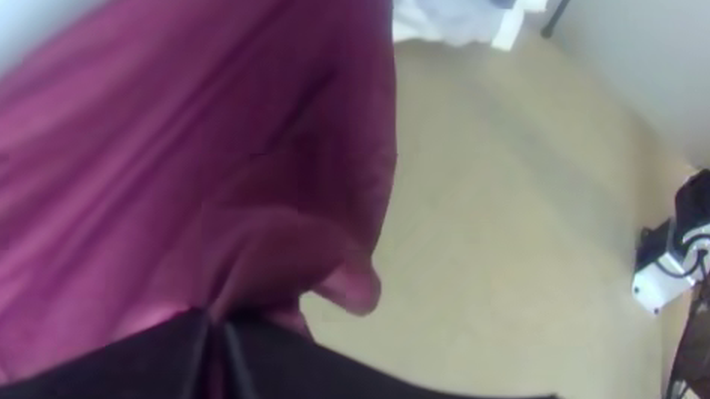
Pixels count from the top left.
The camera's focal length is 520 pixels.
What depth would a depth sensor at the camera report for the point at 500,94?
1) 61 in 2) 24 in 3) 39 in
2

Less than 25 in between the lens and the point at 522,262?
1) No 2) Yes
2

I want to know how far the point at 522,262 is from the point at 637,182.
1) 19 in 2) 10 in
2

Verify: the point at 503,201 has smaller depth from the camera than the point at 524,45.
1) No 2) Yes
2

